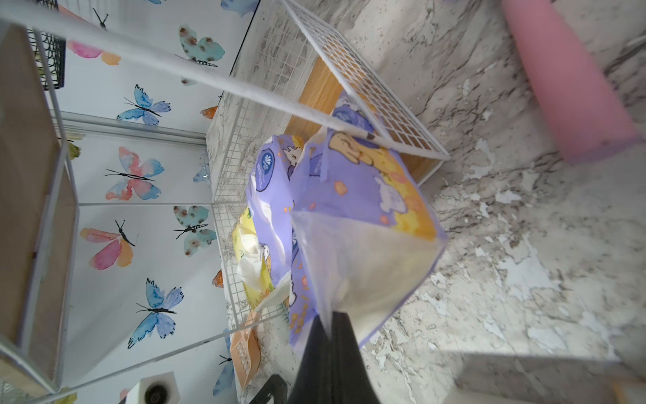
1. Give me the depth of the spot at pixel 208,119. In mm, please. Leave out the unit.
695
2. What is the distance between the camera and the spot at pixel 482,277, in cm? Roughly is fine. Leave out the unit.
16
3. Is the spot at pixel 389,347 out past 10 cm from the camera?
Yes
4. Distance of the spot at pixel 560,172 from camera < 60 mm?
No
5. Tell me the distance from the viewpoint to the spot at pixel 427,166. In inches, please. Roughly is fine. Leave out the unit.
7
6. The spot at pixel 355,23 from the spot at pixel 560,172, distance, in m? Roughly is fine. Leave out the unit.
0.23
